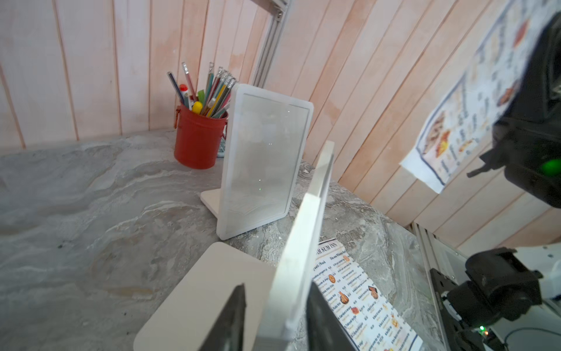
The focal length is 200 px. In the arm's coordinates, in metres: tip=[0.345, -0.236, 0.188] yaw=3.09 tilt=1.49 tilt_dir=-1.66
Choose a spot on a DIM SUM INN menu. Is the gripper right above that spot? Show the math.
DIM SUM INN menu: at (377, 328)
Going straight down, the gripper lands at: (275, 290)
Offset right in the image ≈ 0.242 m
Offset up in the image ≈ 0.092 m, ignoring height (the point only appears below the landing spot because of the viewpoint)
Image right, in the arm's axes = (cos(yaw), sin(yaw)) = (cos(3.09), sin(3.09)) = (-0.999, 0.052)
Image up, in the arm's axes = (-sin(yaw), cos(yaw)) = (-0.052, -0.999)
Move = offset right × image right + offset up × image up = 0.242 × (-0.999, 0.052) + 0.092 × (-0.052, -0.999) = (-0.247, -0.079) m
New position = tip + move = (0.345, -0.236) + (-0.247, -0.079) = (0.098, -0.315) m
Distance to move = √((-0.247)² + (-0.079)²) = 0.259 m
Lined up (within 0.02 m)? 0.259 ≥ 0.02, so no
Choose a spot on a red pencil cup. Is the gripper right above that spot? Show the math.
Red pencil cup: at (199, 130)
Going straight down, the gripper lands at: (275, 290)
Offset right in the image ≈ -0.125 m
Offset up in the image ≈ 0.316 m
Image right, in the arm's axes = (cos(yaw), sin(yaw)) = (cos(3.09), sin(3.09)) = (-0.999, 0.052)
Image up, in the arm's axes = (-sin(yaw), cos(yaw)) = (-0.052, -0.999)
Move = offset right × image right + offset up × image up = -0.125 × (-0.999, 0.052) + 0.316 × (-0.052, -0.999) = (0.108, -0.322) m
New position = tip + move = (0.345, -0.236) + (0.108, -0.322) = (0.453, -0.558) m
Distance to move = √(0.108² + (-0.322)²) = 0.340 m
Lined up (within 0.02 m)? 0.340 ≥ 0.02, so no
